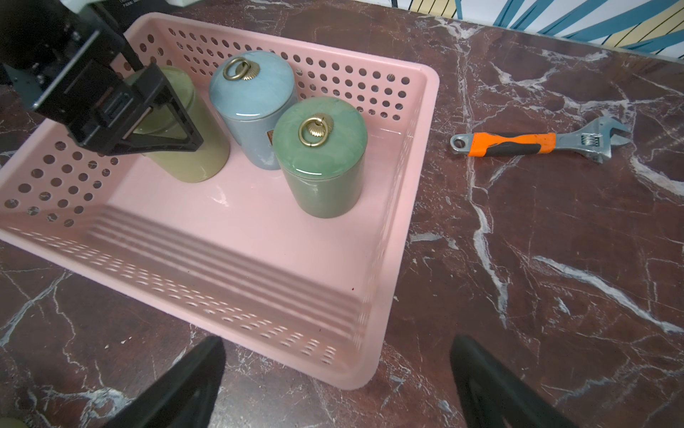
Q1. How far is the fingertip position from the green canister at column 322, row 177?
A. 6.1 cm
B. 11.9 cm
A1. B

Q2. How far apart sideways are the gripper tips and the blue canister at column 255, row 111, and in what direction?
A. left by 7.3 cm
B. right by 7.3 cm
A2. A

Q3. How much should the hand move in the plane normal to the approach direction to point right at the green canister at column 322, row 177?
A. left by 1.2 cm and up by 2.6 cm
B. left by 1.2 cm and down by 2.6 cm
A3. A

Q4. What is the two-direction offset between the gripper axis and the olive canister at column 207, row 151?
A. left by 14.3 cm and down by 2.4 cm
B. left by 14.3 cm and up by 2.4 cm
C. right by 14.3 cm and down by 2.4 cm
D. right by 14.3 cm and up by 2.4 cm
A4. B

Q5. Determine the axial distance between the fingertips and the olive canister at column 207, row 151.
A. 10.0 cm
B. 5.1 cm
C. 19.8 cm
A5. C

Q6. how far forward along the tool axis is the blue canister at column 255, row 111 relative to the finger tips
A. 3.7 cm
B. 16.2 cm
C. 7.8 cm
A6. B

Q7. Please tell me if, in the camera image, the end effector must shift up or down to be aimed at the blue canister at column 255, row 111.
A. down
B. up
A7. B

